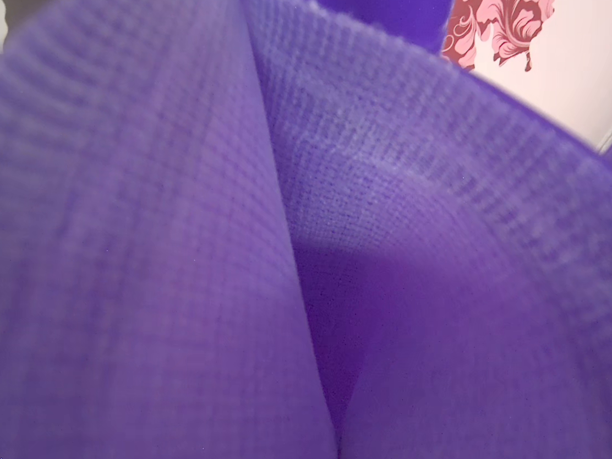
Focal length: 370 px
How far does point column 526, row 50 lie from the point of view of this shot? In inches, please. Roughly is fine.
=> 15 inches
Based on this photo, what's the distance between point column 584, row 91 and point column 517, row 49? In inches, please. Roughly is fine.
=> 4 inches
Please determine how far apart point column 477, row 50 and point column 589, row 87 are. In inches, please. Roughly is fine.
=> 6 inches
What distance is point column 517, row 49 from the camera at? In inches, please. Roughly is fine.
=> 15 inches
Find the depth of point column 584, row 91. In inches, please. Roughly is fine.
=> 16 inches
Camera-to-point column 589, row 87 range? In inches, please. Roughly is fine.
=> 16 inches
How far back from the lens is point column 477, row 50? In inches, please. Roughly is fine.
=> 14 inches
